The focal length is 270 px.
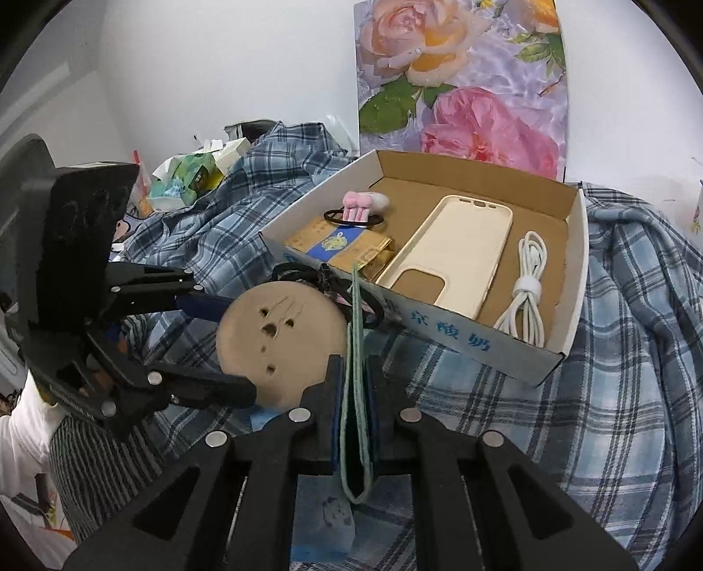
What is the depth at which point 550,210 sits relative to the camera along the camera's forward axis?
20.0cm

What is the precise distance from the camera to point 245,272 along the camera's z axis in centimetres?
24.2

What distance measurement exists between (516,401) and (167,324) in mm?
291

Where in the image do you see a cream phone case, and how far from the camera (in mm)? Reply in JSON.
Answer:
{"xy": [457, 251], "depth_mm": 204}

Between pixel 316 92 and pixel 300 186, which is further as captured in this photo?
pixel 316 92

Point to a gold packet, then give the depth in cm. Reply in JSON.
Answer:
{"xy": [338, 246], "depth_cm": 21.6}

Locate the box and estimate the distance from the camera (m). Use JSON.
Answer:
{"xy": [462, 343], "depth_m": 0.140}

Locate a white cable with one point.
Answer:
(527, 290)

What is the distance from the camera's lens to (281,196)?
348 mm

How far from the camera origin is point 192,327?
0.678ft

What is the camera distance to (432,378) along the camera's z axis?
0.14 metres

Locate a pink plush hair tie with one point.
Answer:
(365,207)

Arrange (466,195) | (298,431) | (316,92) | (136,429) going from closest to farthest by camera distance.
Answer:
(298,431) → (136,429) → (466,195) → (316,92)

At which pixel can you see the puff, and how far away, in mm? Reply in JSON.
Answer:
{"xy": [281, 343], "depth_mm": 137}

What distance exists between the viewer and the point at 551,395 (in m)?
0.11

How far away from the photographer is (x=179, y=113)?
76.7 cm

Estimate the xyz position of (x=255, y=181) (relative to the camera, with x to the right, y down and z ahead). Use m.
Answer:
(-0.160, -0.189, 0.407)

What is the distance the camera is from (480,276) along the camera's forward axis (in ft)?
0.59

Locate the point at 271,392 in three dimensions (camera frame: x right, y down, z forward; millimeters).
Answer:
(-40, 50, 126)

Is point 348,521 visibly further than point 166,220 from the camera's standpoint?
No

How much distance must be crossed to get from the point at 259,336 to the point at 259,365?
0.052 feet

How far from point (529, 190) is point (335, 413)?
0.26 metres

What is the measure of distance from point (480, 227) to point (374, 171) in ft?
0.51
